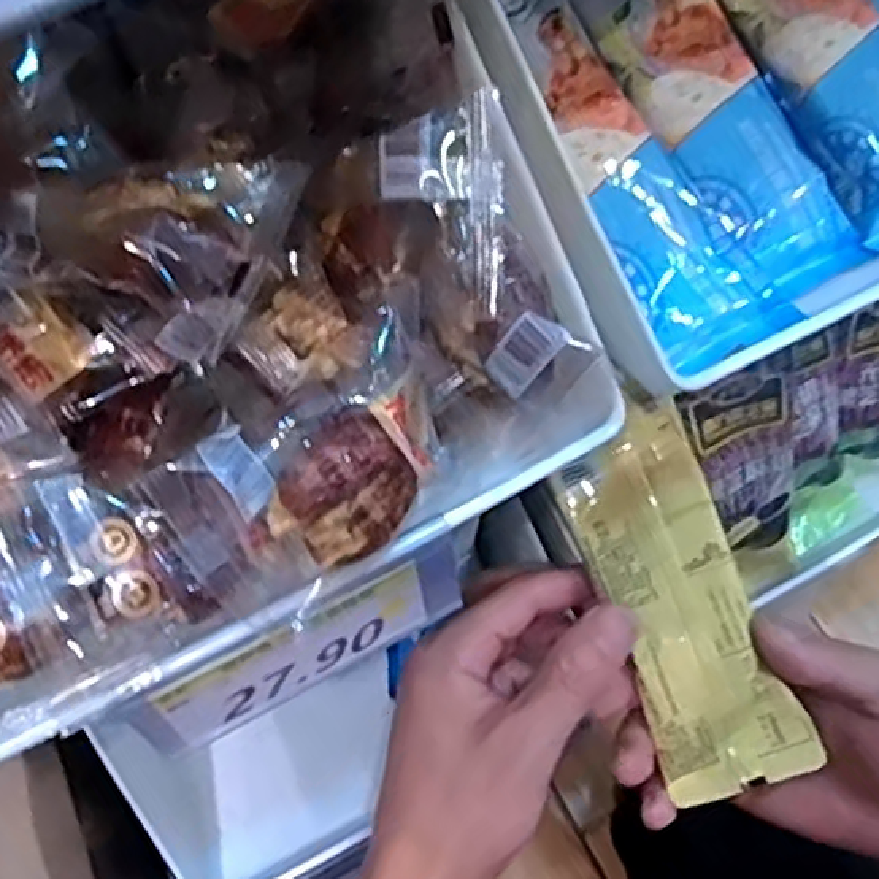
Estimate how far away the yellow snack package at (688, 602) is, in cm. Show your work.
Edge pixels: (628, 403), (789, 779)
True size ~ 15.4 cm
Size in the image = sqrt((789 - 628)**2 + (779 - 403)**2) = 409 px
Focal length ~ 930 px
Depth = focal length * true size / size in the image = 930 * 15.4 / 409 = 35.0 cm
